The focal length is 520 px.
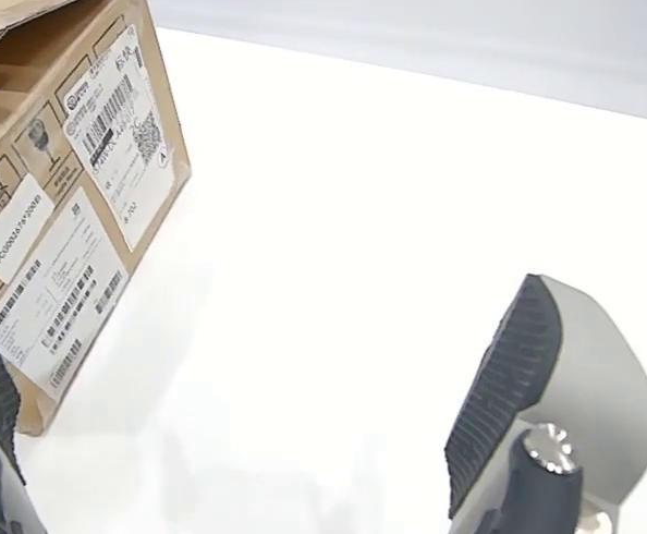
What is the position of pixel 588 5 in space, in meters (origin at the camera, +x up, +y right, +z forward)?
(0.751, 0.765, 1.562)

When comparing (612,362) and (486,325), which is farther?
(486,325)

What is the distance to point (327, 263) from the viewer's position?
0.371 m

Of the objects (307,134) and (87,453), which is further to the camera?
(307,134)

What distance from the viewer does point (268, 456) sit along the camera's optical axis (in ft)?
0.993

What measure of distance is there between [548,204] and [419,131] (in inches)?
4.48

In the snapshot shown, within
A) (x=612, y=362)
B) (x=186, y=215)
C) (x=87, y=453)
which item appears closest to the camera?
(x=612, y=362)

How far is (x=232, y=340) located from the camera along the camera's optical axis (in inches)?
13.40

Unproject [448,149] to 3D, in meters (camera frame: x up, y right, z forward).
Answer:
(0.090, 0.095, 0.426)

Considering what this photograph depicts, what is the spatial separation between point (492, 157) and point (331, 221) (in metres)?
0.139

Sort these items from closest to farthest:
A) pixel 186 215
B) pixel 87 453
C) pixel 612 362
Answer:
pixel 612 362 → pixel 87 453 → pixel 186 215

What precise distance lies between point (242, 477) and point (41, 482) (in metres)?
0.118

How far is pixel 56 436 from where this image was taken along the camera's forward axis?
0.308m

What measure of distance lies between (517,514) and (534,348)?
29 mm

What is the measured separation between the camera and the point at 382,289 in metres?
0.359

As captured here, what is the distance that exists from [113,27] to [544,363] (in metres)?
0.291

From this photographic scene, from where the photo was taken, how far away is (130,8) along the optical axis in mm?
291

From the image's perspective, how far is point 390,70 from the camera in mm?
479

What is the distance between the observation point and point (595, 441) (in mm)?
83

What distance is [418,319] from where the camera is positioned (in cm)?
34.7

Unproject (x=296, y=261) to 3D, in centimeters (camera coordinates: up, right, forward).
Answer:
(0.2, -2.2, 37.2)

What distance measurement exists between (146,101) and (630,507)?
1.185 ft

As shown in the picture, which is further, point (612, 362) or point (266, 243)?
point (266, 243)
